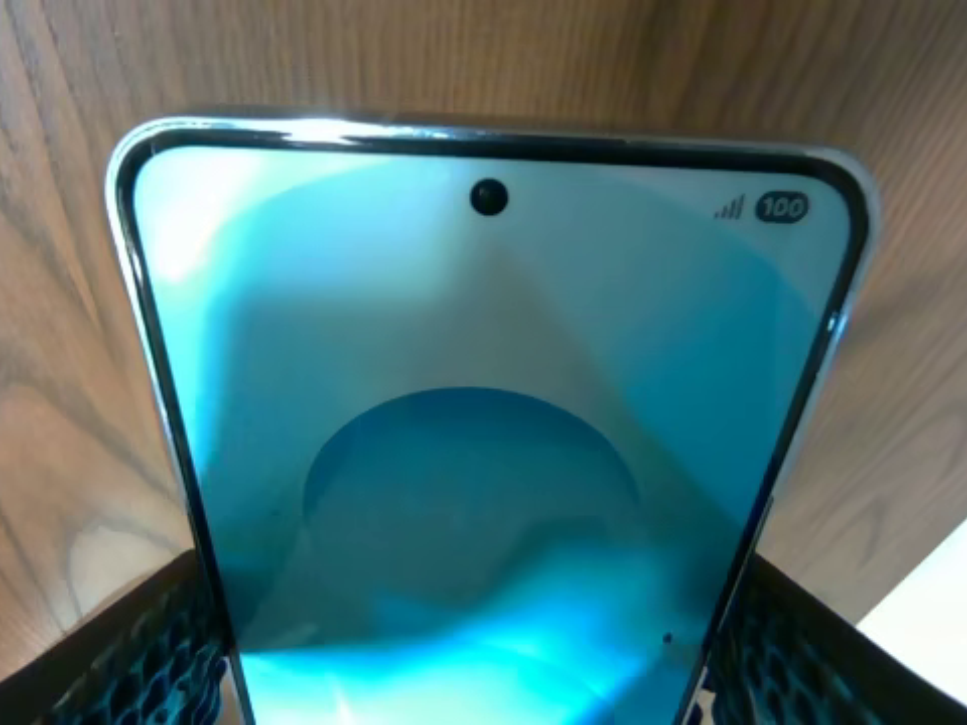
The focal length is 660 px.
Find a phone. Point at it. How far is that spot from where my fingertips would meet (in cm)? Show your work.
Where the fingertips would meet: pixel (451, 595), depth: about 9.5 cm
Phone: pixel (490, 329), depth: about 7.1 cm
Ahead = object depth - fingertip depth = 7.1 - 9.5 = -2.4 cm
Right of the fingertips: about 0.4 cm
Down from the fingertips: about -3.7 cm
Distance = sqrt(ahead^2 + right^2 + down^2) = sqrt((-2.4)^2 + 0.4^2 + (-3.7)^2) = 4.4 cm
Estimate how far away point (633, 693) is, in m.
0.10
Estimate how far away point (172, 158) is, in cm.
6.2
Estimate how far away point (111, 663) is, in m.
0.07
